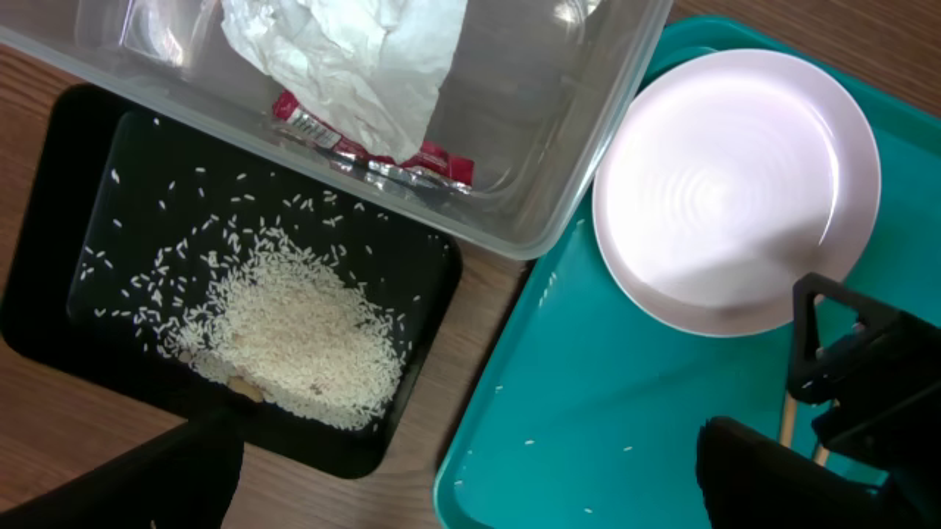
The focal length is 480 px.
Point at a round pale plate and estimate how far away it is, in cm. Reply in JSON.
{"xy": [740, 182], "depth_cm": 32.6}
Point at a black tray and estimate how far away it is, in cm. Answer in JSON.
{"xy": [50, 328], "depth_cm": 34.0}
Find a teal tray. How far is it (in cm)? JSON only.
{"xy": [603, 388], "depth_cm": 35.4}
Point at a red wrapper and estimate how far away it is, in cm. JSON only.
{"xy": [433, 163], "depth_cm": 28.8}
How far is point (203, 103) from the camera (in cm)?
29.5
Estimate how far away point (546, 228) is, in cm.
23.4
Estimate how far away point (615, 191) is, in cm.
32.3
